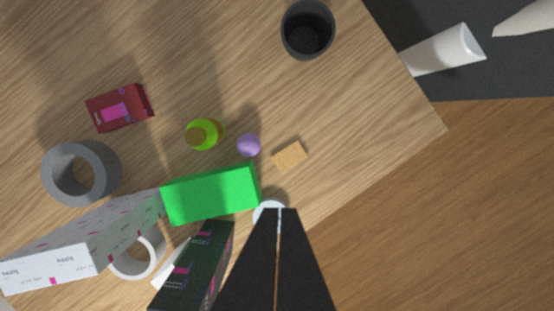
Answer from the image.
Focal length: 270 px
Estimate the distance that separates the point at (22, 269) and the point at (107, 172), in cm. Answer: 19.8 cm
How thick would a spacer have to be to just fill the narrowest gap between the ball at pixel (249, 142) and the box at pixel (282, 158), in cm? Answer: 2.6 cm
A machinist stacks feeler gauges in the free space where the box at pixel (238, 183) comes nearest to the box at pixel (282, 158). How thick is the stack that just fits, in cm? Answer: 3.5 cm
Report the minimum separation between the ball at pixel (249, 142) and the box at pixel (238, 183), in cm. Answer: 1.0 cm
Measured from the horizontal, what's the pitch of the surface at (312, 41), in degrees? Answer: 0°
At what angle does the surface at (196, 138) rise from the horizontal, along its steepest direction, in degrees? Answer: 0°
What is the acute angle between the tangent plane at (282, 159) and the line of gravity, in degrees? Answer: 90°
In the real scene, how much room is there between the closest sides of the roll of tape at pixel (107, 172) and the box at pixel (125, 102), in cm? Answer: 2.3 cm
